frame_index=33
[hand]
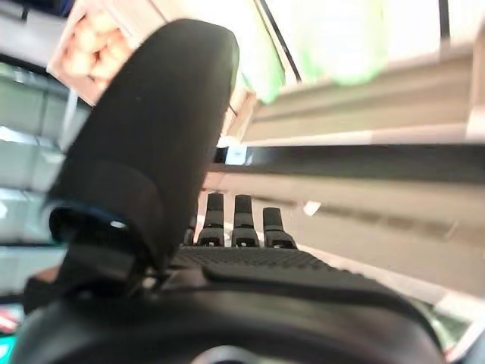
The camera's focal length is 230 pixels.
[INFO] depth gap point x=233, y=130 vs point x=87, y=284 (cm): 48.4
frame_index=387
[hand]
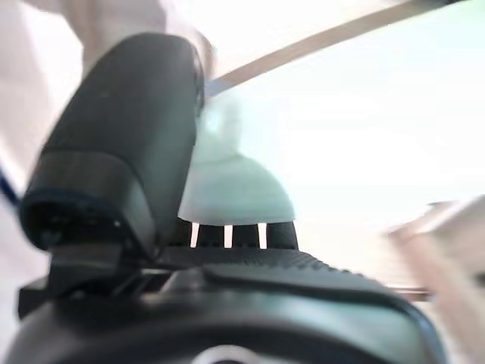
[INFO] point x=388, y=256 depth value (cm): 26.4
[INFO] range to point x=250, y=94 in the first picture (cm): 56.2
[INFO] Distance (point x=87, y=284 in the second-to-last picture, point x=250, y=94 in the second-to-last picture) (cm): 57.1
